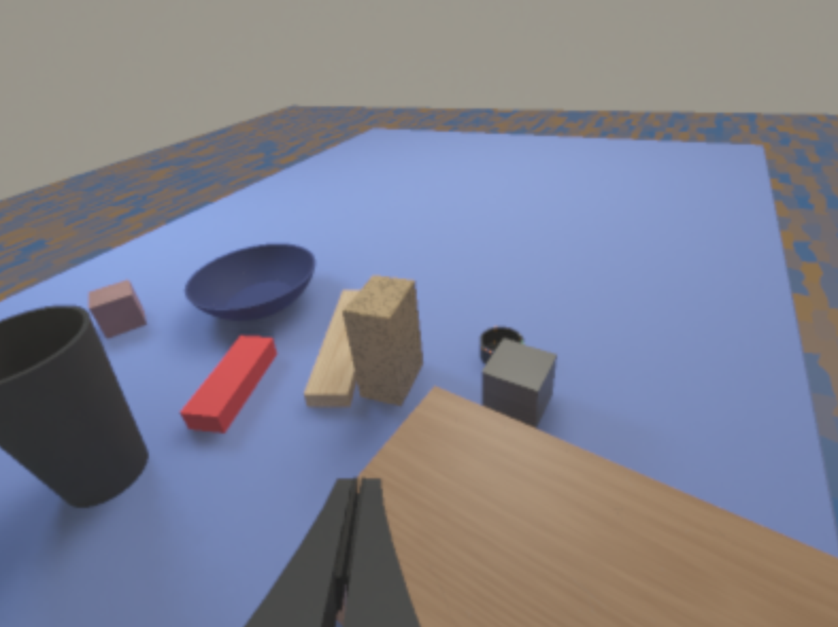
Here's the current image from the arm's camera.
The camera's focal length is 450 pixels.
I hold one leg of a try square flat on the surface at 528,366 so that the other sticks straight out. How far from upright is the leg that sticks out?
0 deg
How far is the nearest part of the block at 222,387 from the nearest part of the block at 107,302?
13 centimeters
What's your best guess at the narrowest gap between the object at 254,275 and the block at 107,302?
5 centimeters
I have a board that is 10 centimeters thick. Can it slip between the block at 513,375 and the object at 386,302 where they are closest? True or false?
false
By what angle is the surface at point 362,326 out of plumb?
1 deg
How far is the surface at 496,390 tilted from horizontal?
89 deg
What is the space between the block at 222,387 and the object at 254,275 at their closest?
2 centimeters
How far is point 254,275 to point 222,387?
18 centimeters
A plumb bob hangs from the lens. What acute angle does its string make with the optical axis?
54 deg
